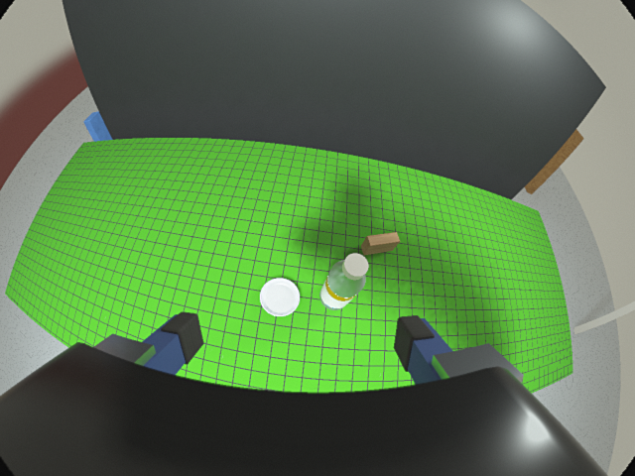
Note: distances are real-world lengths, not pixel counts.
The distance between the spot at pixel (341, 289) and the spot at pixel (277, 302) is 13.4 cm.
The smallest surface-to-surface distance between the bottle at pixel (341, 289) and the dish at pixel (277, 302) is 3.5 cm.
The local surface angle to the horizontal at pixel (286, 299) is 0 deg.
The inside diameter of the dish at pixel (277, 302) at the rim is 6.2 cm.
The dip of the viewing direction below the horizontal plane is 60 deg.
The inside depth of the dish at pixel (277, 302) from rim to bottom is 1.1 cm.
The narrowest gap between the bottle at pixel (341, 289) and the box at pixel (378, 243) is 7.5 cm.
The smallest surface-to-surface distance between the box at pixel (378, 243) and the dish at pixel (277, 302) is 14.5 cm.
